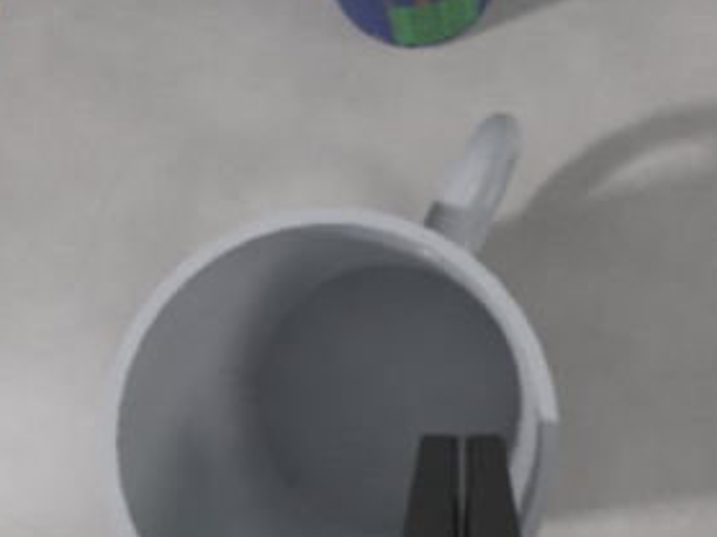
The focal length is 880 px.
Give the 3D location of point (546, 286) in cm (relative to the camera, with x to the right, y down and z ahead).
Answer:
(5.7, 0.6, 26.2)

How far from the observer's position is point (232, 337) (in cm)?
23.0

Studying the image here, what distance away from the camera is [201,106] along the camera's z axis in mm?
282

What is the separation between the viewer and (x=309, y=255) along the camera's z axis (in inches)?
8.39

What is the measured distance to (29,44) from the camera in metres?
0.292

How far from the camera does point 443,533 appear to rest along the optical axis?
13.2 centimetres

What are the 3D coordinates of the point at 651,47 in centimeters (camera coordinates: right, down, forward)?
(9.1, -6.9, 26.3)

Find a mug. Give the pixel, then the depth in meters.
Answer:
[319,409], 0.266 meters

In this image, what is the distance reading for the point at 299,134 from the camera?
0.277 metres

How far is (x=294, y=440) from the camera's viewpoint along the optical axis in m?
0.266

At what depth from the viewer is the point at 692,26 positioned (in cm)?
26.2
